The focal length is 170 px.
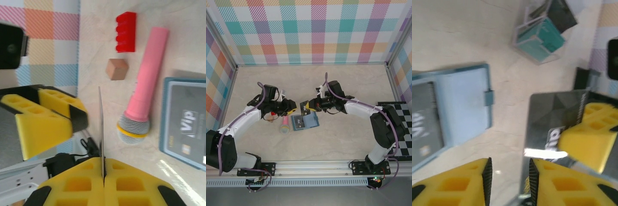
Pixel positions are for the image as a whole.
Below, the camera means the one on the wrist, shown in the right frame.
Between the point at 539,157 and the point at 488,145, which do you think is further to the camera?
the point at 488,145

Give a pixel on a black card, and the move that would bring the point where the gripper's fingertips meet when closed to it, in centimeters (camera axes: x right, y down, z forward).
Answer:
(555, 111), offset (3.0, -2.9, 2.4)

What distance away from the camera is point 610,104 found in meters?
0.166

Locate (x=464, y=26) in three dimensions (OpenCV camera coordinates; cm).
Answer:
(-6.2, -9.5, 20.6)

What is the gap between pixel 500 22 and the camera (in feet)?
0.823

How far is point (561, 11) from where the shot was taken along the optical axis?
0.275 metres

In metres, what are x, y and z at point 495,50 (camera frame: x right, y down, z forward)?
(-0.029, -0.080, 0.256)

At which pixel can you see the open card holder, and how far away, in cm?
(467, 103), 22.0 cm

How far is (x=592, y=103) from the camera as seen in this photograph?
0.164m

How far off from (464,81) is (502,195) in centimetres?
28.0

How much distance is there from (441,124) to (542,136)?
0.133 meters

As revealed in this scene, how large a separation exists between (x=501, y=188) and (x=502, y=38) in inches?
11.70

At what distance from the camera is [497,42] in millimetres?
256

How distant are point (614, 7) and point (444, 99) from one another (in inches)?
29.96

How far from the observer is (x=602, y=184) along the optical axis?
6.3cm

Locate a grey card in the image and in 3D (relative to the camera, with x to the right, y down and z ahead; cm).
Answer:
(413,116), at (-10.3, 1.3, 16.7)

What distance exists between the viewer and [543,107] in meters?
0.111

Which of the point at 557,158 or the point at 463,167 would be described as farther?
the point at 557,158

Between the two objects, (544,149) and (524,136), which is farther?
(524,136)

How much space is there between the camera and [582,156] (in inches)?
4.93
